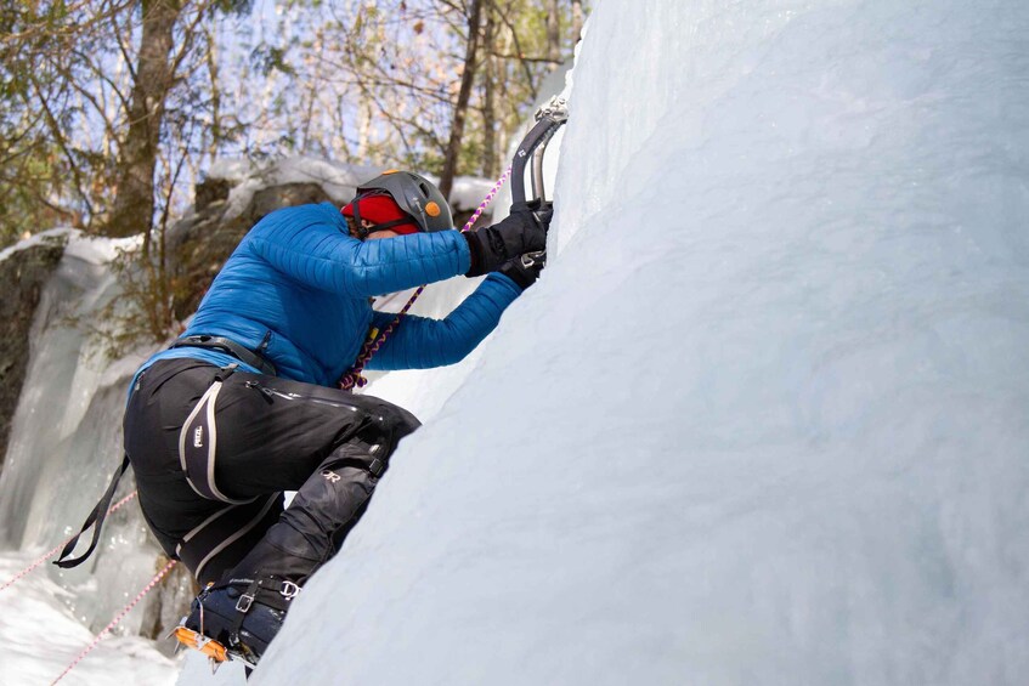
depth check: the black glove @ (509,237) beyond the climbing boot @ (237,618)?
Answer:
yes
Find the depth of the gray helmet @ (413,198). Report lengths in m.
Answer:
4.056 m
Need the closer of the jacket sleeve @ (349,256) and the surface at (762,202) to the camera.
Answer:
the surface at (762,202)
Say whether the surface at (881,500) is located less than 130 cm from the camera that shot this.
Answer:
no
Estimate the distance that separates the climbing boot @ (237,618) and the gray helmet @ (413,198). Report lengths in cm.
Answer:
121.2 cm
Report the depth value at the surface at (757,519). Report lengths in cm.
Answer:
235.8 cm
